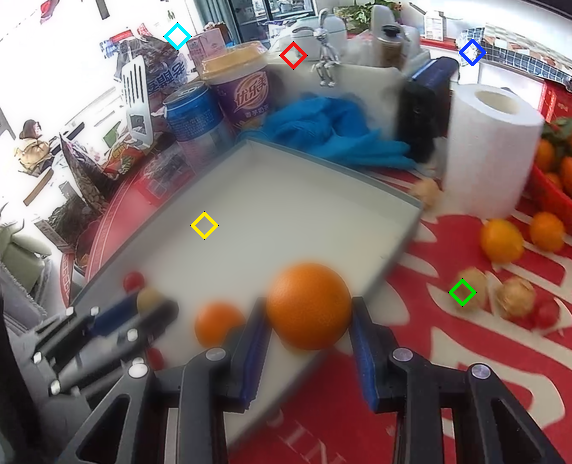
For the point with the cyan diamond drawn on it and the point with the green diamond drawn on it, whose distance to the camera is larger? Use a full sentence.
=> From the camera's viewpoint, the farther of the point with the cyan diamond drawn on it and the point with the green diamond drawn on it is the point with the cyan diamond drawn on it.
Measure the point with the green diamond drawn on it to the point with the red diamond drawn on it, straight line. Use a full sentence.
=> The vector from the point with the green diamond drawn on it to the point with the red diamond drawn on it has a length of 31.0 centimetres.
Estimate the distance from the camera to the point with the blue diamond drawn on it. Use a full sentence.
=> The point with the blue diamond drawn on it appears at a camera distance of 83.6 centimetres.
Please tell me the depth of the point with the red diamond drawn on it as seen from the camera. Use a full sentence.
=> Relative to the camera, the point with the red diamond drawn on it sits at a depth of 27.5 centimetres.
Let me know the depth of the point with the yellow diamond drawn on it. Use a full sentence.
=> From the viewpoint of this photo, the point with the yellow diamond drawn on it is 25.7 centimetres away.
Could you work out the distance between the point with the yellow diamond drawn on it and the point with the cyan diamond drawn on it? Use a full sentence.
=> Between the point with the yellow diamond drawn on it and the point with the cyan diamond drawn on it, the distance is 241.4 centimetres.
